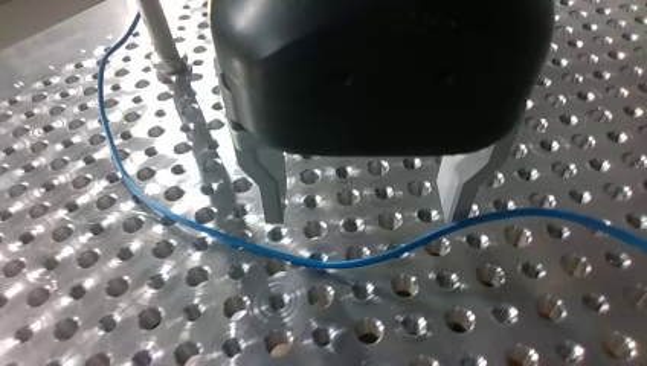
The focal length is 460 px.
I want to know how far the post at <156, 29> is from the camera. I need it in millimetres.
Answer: approximately 235 millimetres
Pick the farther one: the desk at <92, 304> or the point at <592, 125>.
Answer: the point at <592, 125>
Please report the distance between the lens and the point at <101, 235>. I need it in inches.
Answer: approximately 7.2 inches
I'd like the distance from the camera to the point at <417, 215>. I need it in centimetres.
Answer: approximately 17.4 centimetres
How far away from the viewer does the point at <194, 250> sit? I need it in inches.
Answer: approximately 6.8 inches
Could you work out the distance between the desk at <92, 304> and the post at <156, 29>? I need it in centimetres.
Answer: approximately 14.2 centimetres
